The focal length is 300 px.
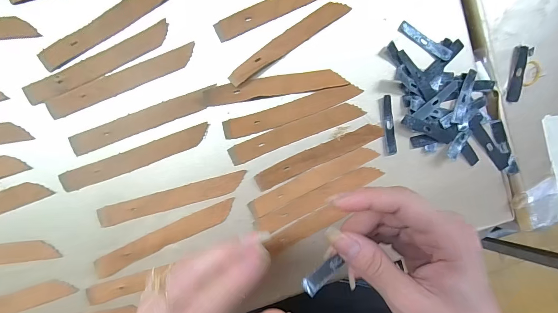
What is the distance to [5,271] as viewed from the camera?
25.3cm

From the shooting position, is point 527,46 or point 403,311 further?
point 527,46

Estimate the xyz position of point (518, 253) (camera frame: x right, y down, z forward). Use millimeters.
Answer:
(648, 263, 824)

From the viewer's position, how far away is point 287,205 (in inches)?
10.80

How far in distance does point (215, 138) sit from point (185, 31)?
3.59 inches

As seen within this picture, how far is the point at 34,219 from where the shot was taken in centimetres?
25.1

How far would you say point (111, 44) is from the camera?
0.814 feet

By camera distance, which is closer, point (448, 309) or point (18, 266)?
point (448, 309)

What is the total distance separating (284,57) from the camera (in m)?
0.262

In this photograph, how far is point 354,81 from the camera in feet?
0.894

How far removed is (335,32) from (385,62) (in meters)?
0.052

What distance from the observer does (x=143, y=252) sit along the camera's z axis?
262 millimetres

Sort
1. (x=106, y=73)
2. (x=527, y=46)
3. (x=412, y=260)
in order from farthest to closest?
(x=527, y=46), (x=106, y=73), (x=412, y=260)

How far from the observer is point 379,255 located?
18.1cm

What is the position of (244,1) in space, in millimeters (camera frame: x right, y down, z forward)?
(-29, -130, 255)

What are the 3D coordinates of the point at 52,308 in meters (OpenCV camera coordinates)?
(-0.190, 0.127, 0.255)

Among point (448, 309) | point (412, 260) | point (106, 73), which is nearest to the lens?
point (448, 309)

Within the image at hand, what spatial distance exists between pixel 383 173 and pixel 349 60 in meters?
0.107

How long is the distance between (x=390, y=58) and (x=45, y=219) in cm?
32.6

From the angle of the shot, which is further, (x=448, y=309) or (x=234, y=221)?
(x=234, y=221)

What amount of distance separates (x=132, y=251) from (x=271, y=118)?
0.545 ft

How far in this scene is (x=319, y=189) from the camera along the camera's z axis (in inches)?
10.87

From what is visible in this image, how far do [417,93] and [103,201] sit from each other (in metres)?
0.290
